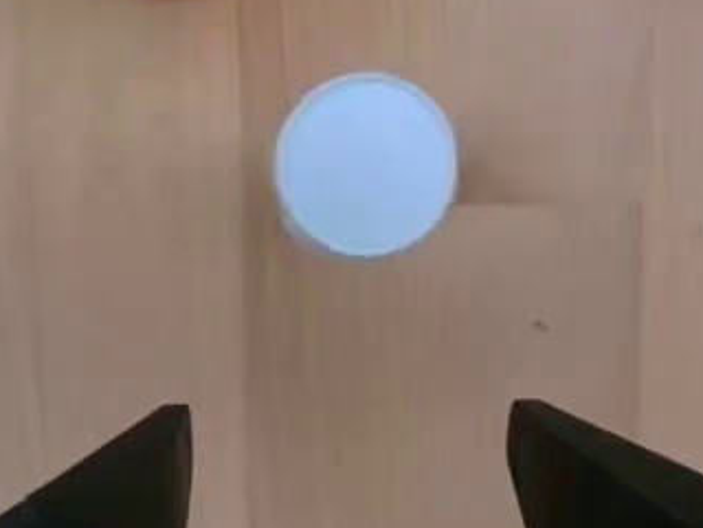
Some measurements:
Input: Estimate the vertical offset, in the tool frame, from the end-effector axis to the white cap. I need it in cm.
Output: 4.1 cm up in the tool frame.
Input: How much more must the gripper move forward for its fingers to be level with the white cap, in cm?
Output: 0.9 cm from the fingertips.
